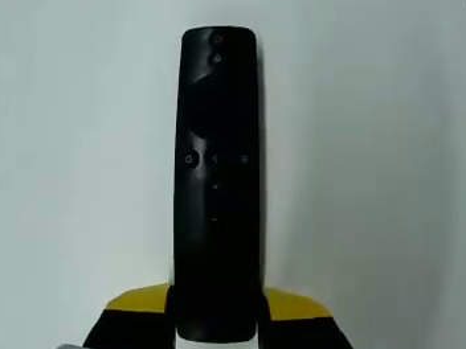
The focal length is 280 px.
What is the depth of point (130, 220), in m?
0.130
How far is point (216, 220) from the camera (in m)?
0.110
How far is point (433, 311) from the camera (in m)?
0.111
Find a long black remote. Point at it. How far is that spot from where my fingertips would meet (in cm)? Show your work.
Where the fingertips would meet: at (214, 256), depth ≈ 12.4 cm
Long black remote: at (216, 298), depth ≈ 10.3 cm
Forward = object depth - fingertip depth = 10.3 - 12.4 = -2.1 cm
Right of the fingertips ≈ 0.1 cm
Down from the fingertips ≈ 1.1 cm
Straight-line distance = sqrt(forward^2 + right^2 + down^2) = sqrt((-2.1)^2 + 0.1^2 + 1.1^2) = 2.4 cm
